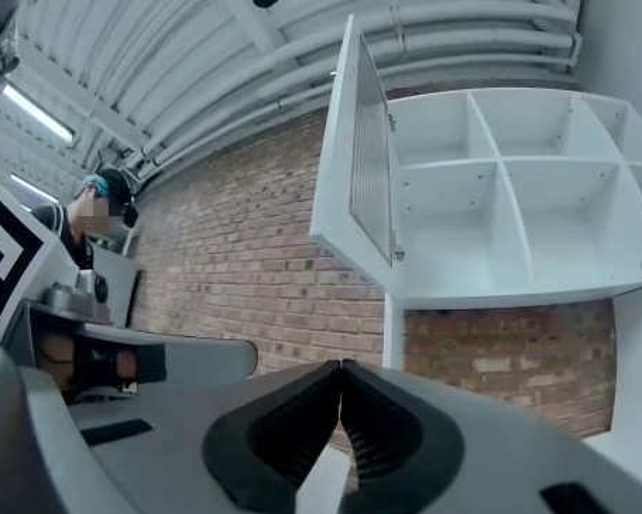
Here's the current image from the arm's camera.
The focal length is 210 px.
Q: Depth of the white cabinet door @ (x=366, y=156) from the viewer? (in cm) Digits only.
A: 29.1
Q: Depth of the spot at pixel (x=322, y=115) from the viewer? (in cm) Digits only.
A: 125.2
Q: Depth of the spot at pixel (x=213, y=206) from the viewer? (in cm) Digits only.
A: 139.6
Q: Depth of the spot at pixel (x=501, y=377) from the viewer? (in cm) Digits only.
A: 47.1
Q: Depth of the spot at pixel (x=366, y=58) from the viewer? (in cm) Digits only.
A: 39.5
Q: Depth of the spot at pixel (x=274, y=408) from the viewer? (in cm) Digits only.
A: 6.9
